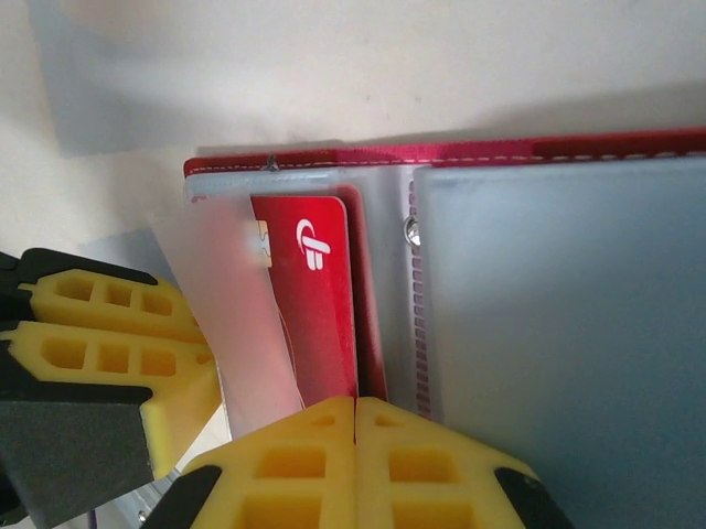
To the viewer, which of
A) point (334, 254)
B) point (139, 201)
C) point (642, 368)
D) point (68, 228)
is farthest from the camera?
point (68, 228)

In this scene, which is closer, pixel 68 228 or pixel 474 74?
pixel 474 74

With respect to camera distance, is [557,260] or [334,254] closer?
[557,260]

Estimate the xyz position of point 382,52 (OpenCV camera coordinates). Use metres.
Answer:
(0.006, -0.039, 0.079)

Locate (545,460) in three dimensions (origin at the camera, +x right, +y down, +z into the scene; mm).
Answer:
(33, 33, 73)

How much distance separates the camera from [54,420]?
10.2cm

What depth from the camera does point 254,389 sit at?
120mm

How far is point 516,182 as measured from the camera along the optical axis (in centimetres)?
6.3

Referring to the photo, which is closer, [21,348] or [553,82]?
[553,82]

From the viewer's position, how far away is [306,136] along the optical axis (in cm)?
9.8

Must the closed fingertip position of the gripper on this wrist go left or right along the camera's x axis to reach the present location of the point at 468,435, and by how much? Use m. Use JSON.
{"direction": "right", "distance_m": 0.021}

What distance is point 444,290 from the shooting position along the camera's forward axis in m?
0.08

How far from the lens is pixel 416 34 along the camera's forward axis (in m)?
0.07

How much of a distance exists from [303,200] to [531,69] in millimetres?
48

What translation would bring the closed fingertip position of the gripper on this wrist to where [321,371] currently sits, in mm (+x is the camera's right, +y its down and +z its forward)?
(-8, -8, 9)

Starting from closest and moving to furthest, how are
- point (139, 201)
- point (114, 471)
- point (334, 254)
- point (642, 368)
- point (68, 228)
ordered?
point (642, 368)
point (334, 254)
point (114, 471)
point (139, 201)
point (68, 228)

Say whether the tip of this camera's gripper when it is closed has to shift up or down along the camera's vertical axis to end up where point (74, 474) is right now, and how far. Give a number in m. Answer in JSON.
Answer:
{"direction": "down", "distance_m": 0.022}

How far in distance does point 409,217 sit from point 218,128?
0.220 feet

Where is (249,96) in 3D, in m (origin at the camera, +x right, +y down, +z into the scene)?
(-0.025, -0.041, 0.106)

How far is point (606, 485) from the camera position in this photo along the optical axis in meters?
0.07

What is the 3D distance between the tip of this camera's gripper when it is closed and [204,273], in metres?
0.05

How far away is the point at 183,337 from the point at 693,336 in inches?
5.05

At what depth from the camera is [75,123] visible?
0.18 m

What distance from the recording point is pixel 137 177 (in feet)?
0.52

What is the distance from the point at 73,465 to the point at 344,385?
0.08 meters
